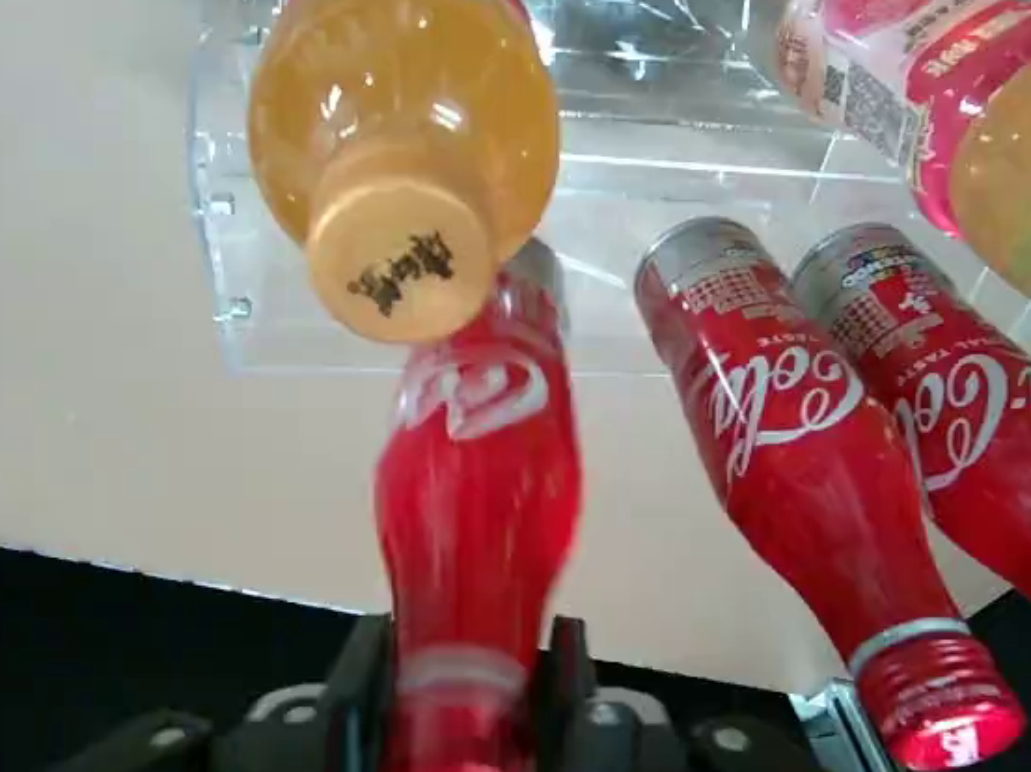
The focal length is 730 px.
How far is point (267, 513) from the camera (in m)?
0.571
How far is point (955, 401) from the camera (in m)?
0.209
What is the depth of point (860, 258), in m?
0.261
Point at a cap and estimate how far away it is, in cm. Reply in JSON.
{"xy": [401, 241], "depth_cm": 10.8}
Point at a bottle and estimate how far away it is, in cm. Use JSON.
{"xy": [405, 129], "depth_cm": 11.4}
